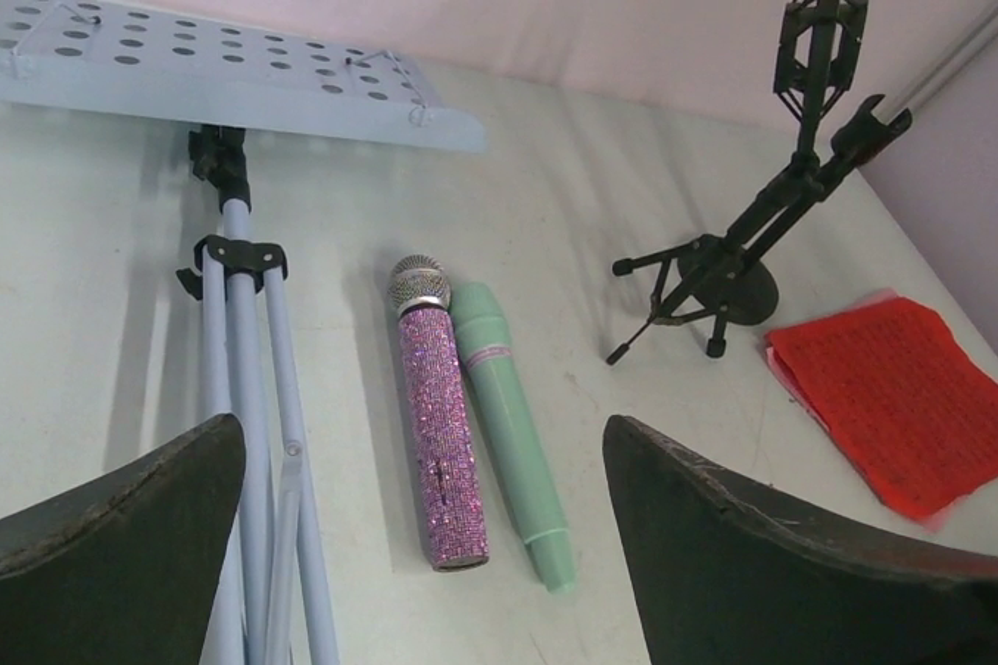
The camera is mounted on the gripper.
**Question:** Tapping the mint microphone near (x=482, y=331) on its right side as the camera sees it: will that move the mint microphone near (x=482, y=331) away from the black mount near (x=724, y=275)?
[A] yes
[B] no
**Answer:** [A]

**Question:** Would the right arm have the shorter reach to the black mount near (x=724, y=275), if arms stood at the photo's left and right edges?
[A] no
[B] yes
**Answer:** [B]

